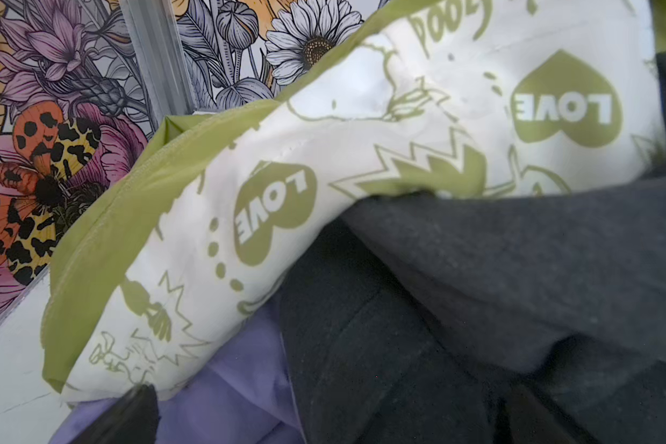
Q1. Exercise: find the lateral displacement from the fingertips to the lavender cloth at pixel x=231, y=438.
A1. 43 mm left.

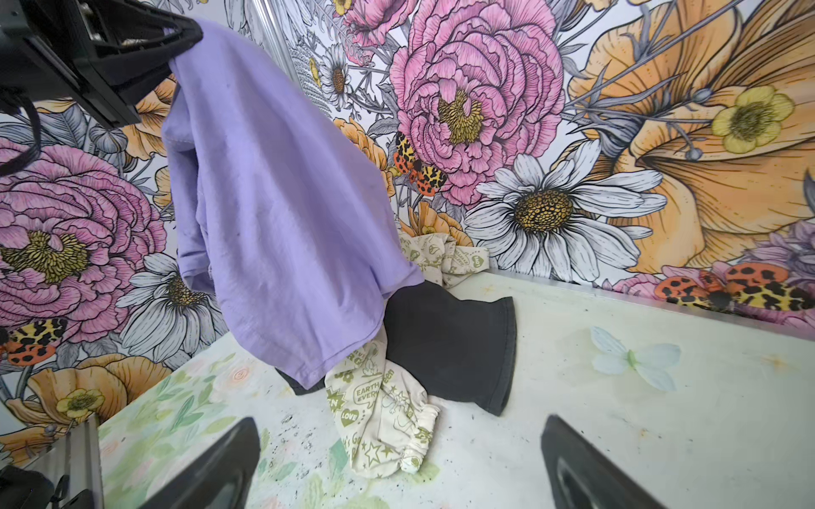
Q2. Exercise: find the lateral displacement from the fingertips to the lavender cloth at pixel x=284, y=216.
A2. 101 mm left.

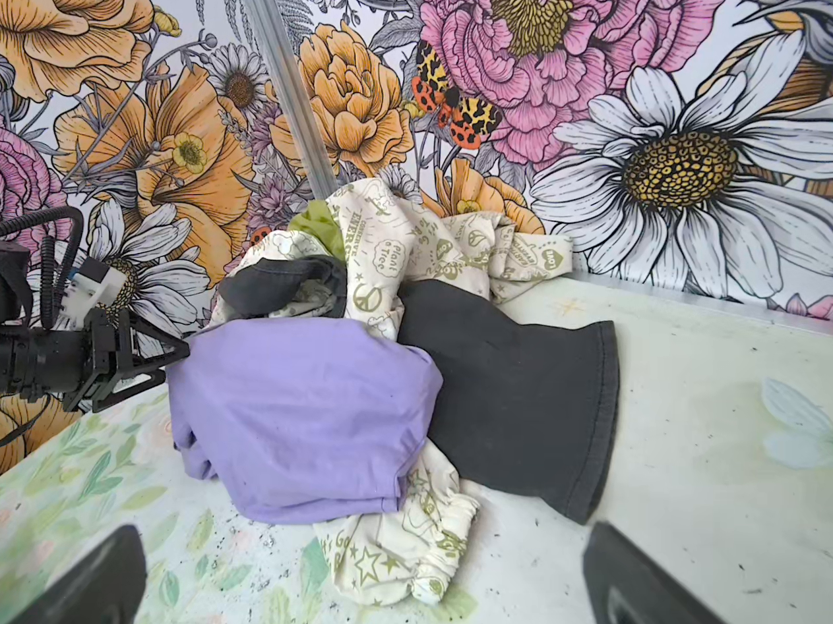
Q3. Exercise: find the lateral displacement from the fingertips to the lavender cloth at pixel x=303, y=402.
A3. 53 mm left.

